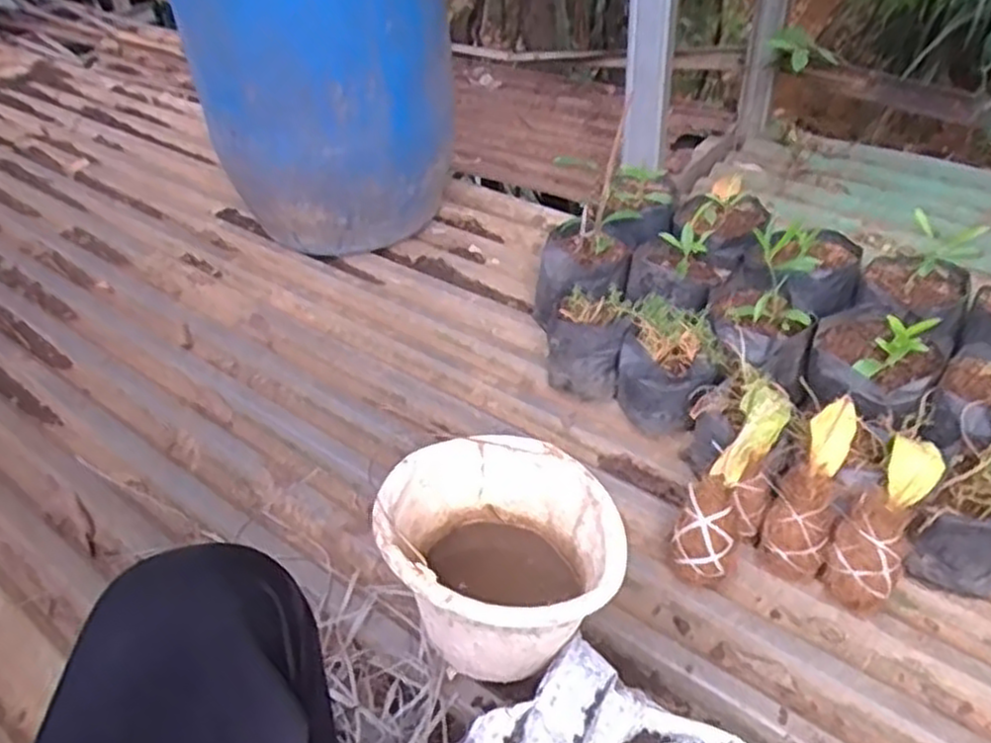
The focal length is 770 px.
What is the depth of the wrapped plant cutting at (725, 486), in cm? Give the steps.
Edges: (772, 384), (692, 583)
True size: about 24.7 cm
Apparent size = sqrt((772 - 692)^2 + (583 - 384)^2) = 214 px
Distance = focal length * true size / apparent size = 770 * 24.7 / 214 = 88.9 cm
